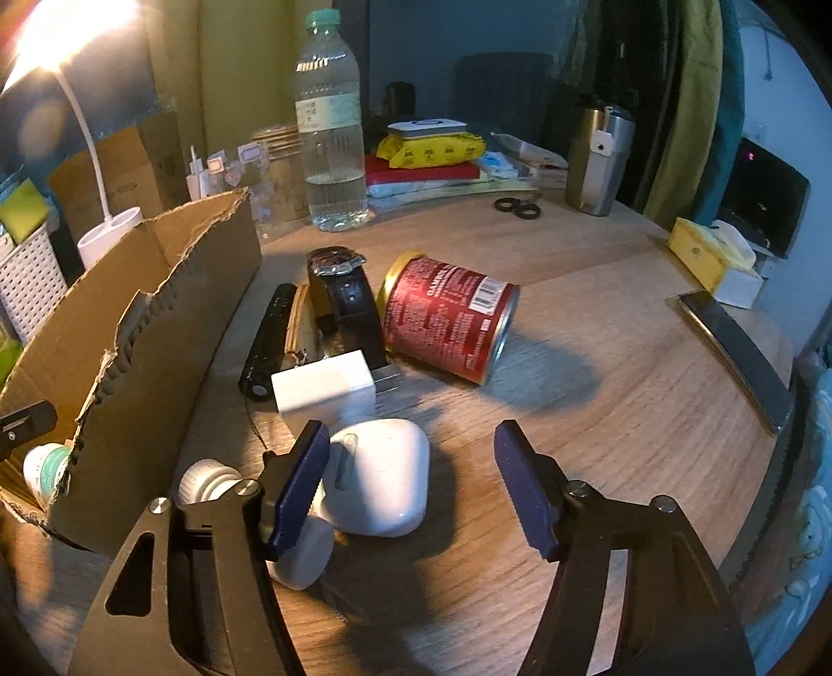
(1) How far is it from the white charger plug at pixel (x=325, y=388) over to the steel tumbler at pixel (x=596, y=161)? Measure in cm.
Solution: Approx. 39.9 cm
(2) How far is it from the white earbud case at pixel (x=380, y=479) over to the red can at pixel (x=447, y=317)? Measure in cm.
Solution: Approx. 7.4 cm
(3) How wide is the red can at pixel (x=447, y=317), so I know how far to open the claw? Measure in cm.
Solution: Approx. 6.3 cm
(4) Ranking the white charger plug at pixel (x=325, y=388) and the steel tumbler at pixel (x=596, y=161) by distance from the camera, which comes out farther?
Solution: The steel tumbler
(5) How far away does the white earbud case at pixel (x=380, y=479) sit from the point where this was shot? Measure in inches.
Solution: Approx. 4.3 in
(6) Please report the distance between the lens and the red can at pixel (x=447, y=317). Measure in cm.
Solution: Approx. 14.1 cm
